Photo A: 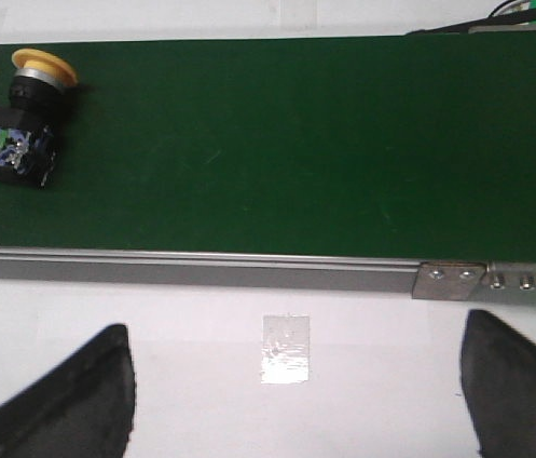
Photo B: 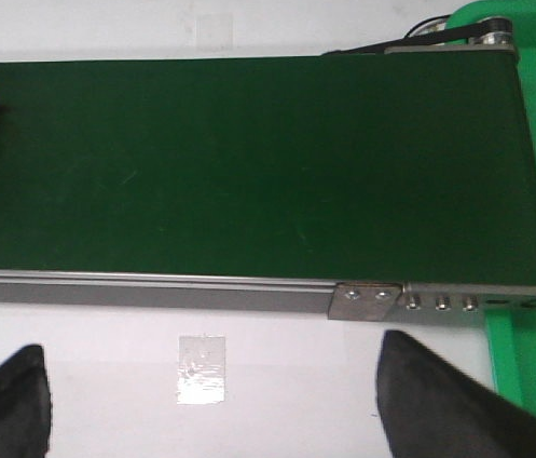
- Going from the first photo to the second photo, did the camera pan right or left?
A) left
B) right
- B) right
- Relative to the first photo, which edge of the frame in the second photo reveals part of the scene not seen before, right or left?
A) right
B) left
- A) right
